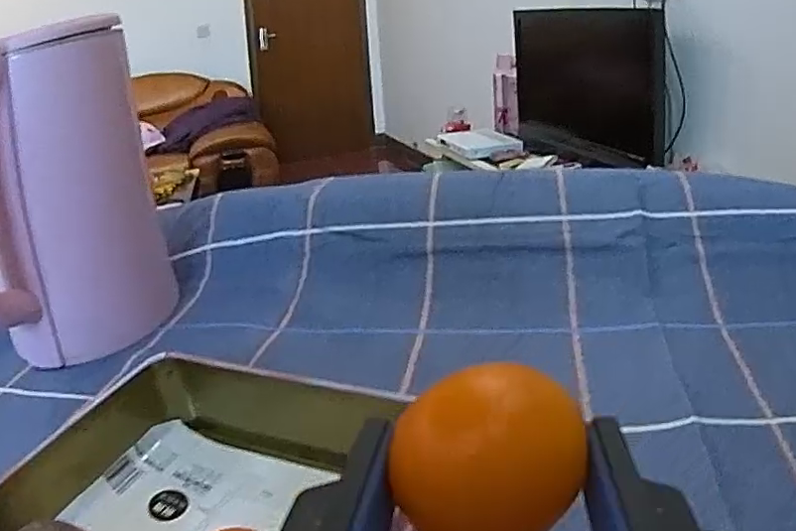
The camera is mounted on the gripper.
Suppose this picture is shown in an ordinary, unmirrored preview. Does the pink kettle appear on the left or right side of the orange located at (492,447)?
left

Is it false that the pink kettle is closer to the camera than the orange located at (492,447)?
yes

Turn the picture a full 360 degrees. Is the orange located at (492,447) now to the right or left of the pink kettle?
right

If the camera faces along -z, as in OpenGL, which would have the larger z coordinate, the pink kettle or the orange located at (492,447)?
the orange

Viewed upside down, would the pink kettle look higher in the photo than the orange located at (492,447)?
no

